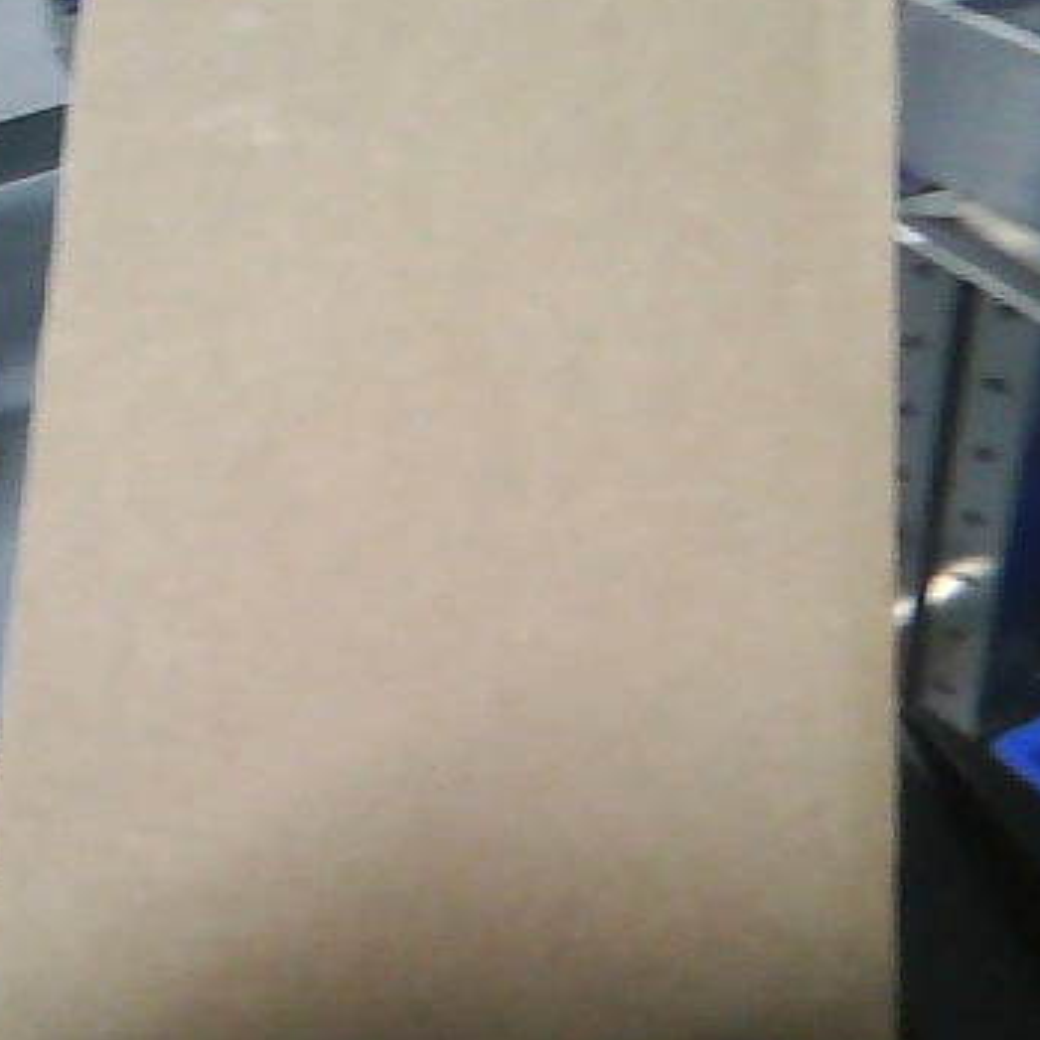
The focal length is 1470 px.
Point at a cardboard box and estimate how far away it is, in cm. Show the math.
Pixel: (445, 424)
Endpoints: (31, 455), (892, 455)
Apparent size = 892 − 31 = 861 px
True size ≈ 4.6 cm
Distance from the camera = focal length × true size ÷ apparent size = 1470 × 4.6 ÷ 861 = 7.9 cm
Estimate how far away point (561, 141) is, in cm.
8.2
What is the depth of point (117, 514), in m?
0.079
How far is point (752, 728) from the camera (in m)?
0.076
